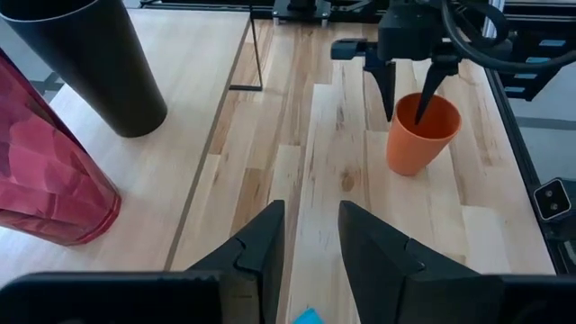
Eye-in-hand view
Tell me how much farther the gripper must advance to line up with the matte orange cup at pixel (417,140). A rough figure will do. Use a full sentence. In the pointing direction, the distance still to close between the jaws and the matte orange cup at pixel (417,140) is 10 inches.
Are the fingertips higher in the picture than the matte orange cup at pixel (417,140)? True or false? False.
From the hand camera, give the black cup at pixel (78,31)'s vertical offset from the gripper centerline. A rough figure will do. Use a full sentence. In the tool frame, the up-or-down offset from the tool line to the black cup at pixel (78,31) is 3 inches up.
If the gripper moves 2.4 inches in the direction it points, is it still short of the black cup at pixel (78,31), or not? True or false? true
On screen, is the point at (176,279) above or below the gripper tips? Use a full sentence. In the photo, the point at (176,279) is below the gripper tips.
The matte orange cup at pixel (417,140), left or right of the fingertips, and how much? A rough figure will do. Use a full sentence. The TCP must translate sideways to align with the matte orange cup at pixel (417,140), by 6 inches right.
